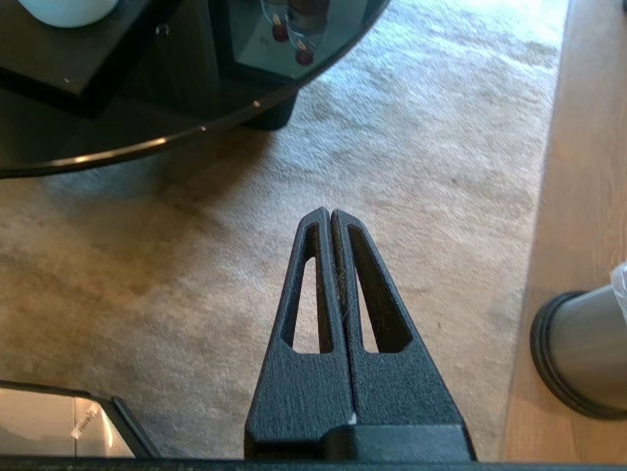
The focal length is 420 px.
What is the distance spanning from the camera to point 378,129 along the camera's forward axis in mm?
951

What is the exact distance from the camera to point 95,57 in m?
0.418

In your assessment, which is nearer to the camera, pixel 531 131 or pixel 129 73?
pixel 129 73

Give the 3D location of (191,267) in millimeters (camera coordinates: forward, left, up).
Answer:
(788, 230, -60)

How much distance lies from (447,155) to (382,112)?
0.179 m

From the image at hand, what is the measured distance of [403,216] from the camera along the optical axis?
87.0 cm

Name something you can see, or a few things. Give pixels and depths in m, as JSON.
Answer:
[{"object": "trash bin", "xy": [582, 347], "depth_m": 0.699}]

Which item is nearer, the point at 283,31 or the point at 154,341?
the point at 283,31

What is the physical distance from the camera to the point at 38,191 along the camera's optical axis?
0.827 metres

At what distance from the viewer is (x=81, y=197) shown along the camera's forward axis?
0.828 meters

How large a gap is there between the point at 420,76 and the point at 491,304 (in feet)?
1.854

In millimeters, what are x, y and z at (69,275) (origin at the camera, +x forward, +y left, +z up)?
(764, 454, -75)

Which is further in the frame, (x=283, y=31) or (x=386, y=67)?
(x=386, y=67)

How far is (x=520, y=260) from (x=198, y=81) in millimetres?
716

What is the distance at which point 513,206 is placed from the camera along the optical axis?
903 millimetres

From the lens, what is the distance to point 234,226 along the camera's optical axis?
0.829m

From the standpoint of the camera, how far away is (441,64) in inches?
41.05

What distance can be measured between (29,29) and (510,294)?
0.853m
